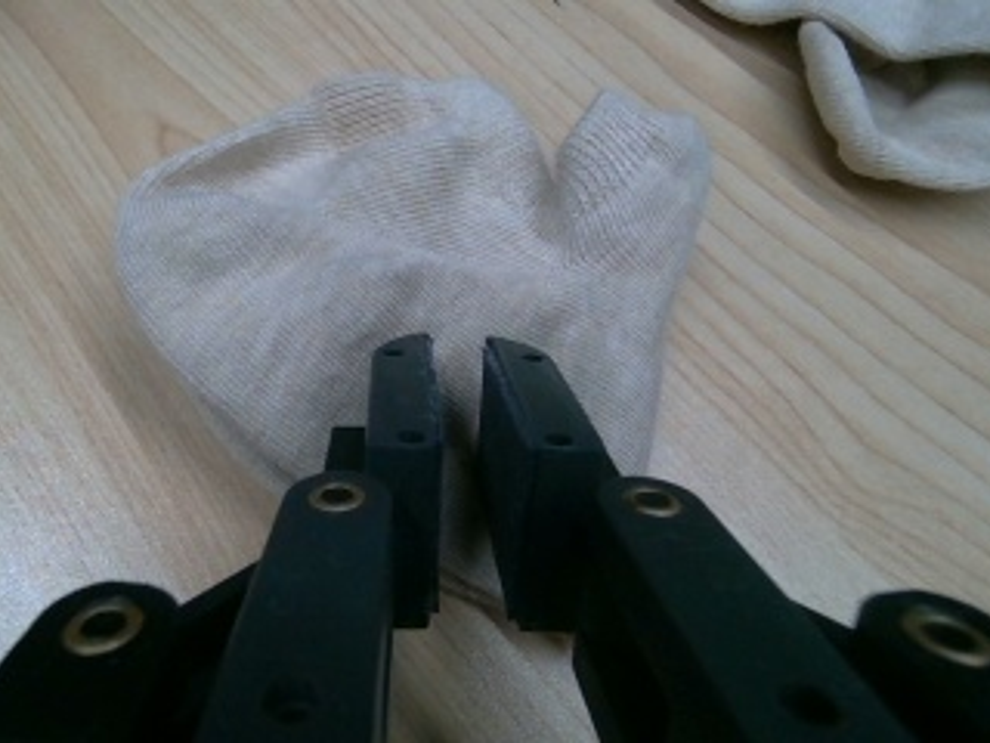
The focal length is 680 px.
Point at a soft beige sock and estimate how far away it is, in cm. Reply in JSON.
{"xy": [366, 224], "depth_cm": 12.4}
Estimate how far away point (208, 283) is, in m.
0.112
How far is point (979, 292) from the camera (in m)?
0.141
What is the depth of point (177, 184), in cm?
12.4
